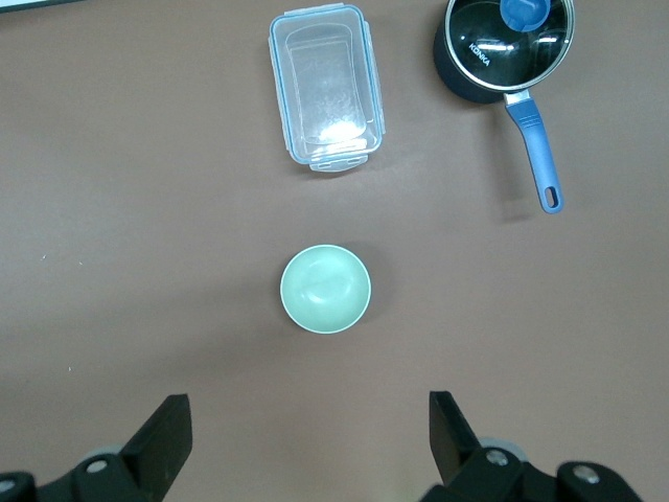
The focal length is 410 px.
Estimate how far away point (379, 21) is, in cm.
61.2
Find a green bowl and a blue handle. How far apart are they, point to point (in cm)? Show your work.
Green bowl: at (326, 284), depth ≈ 63.9 cm
Blue handle: at (524, 112), depth ≈ 55.8 cm
Difference across the image ≈ 37.0 cm
Depth difference = 63.9 - 55.8 = 8.1 cm
Straight-line distance = √(difference across the image² + depth difference²) = √(37.0² + 8.1²) = 37.9 cm
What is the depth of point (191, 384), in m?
0.660
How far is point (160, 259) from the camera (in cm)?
64.4
